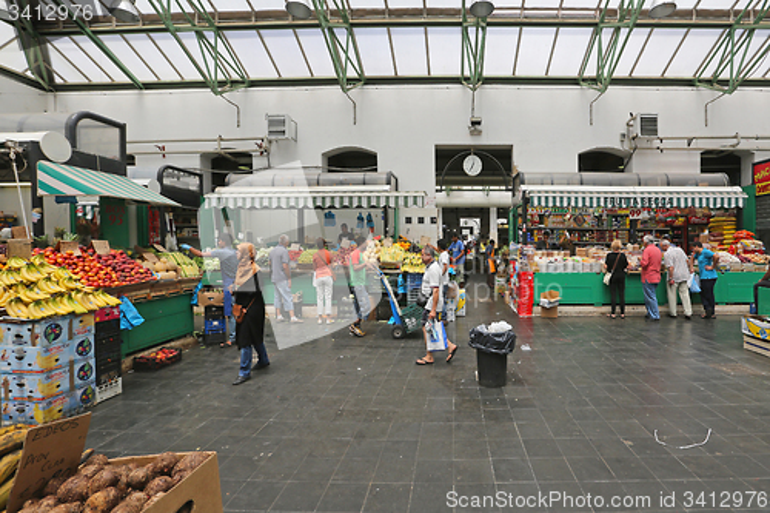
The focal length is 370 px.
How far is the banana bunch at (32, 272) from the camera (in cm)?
430.9
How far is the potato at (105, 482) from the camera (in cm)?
168.7
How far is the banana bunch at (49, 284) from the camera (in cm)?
424.6
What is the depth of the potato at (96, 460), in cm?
188.9
